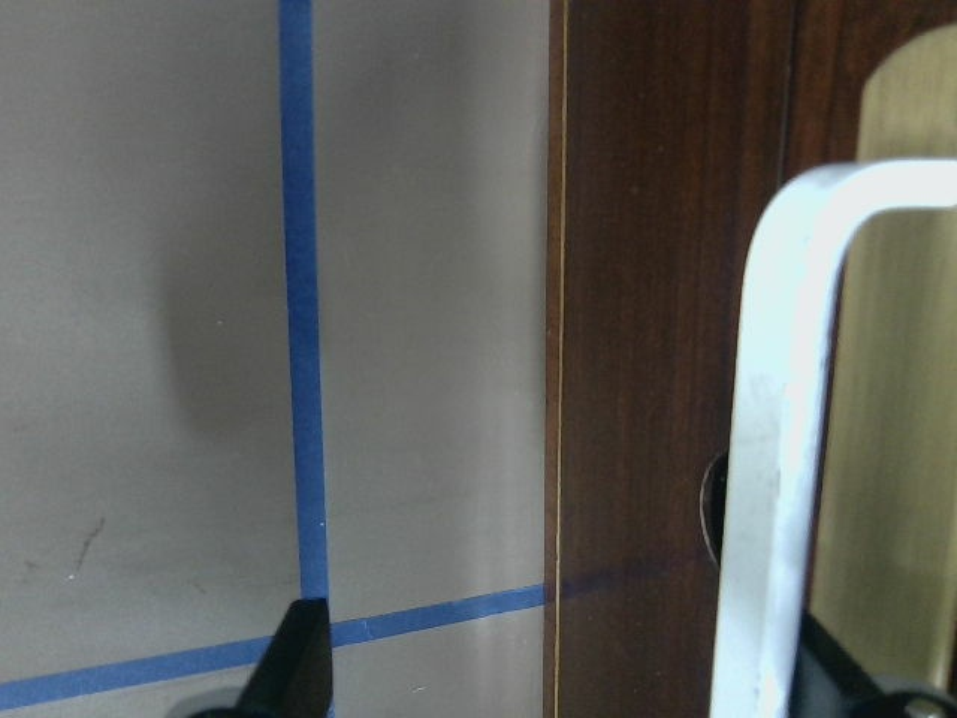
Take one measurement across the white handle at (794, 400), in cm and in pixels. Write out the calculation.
True span ≈ 8.7 cm
Endpoints: (716, 635), (874, 163)
Apparent span = √((874 − 716)² + (635 − 163)²) = 498 px
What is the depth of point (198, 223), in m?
0.219
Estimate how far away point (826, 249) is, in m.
0.106
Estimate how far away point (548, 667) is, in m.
0.298
